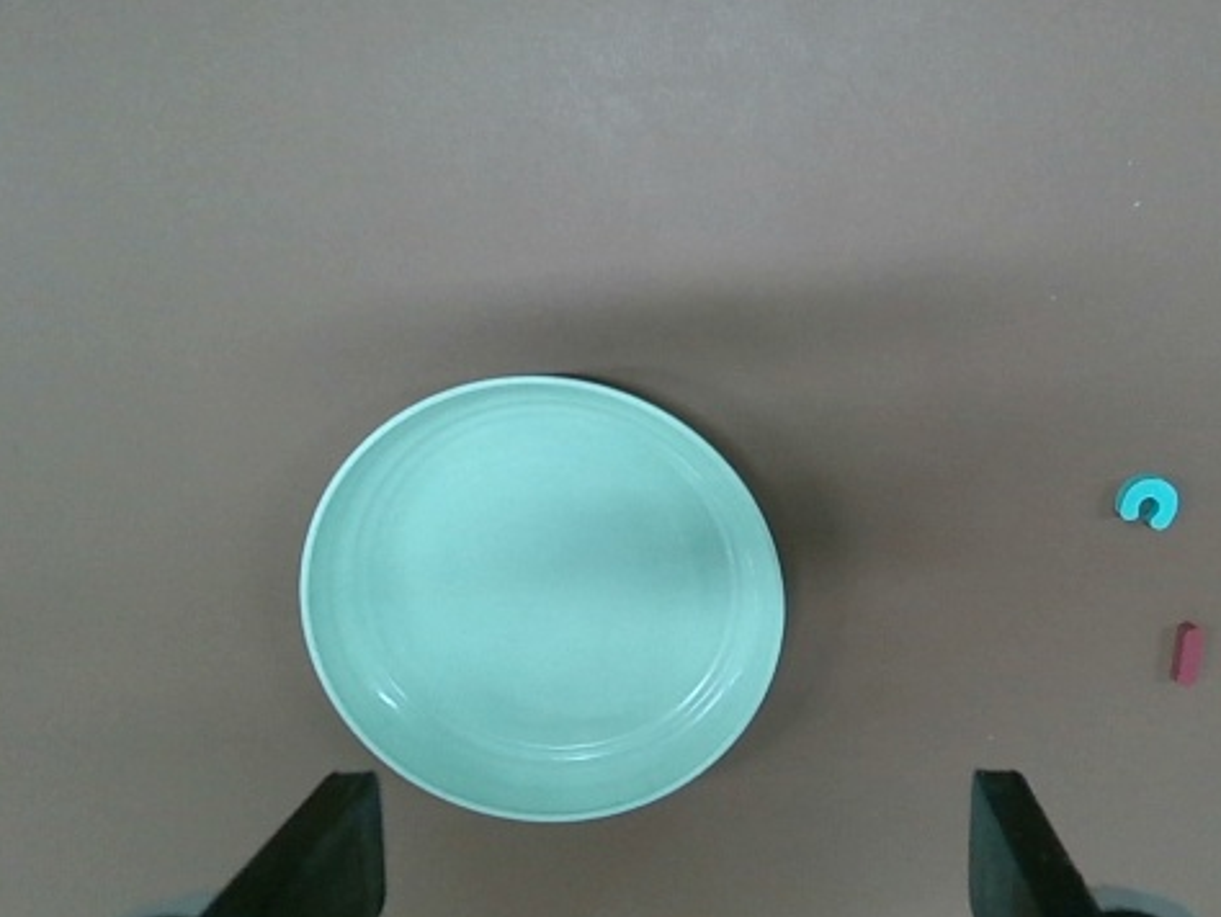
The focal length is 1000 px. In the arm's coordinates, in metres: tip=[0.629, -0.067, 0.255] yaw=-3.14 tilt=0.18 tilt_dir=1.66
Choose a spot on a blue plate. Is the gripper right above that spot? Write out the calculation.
Blue plate: at (542, 598)
Spot straight below the gripper: (706, 402)
Error right in the image ~ -0.073 m
Error up in the image ~ -0.084 m
Image right, in the arm's axes = (cos(yaw), sin(yaw)) = (cos(-3.14), sin(-3.14)) = (-1.000, -0.002)
Image up, in the arm's axes = (-sin(yaw), cos(yaw)) = (0.002, -1.000)
Move = error right * image right + error up * image up = -0.073 * (-1.000, -0.002) + (-0.084) * (0.002, -1.000) = (0.073, 0.084) m
New position = tip + move = (0.629, -0.067) + (0.073, 0.084) = (0.702, 0.017) m
Length of the move = sqrt(0.073**2 + 0.084**2) = 0.111 m
Lined up (within 0.02 m)? 0.111 >= 0.02, so no
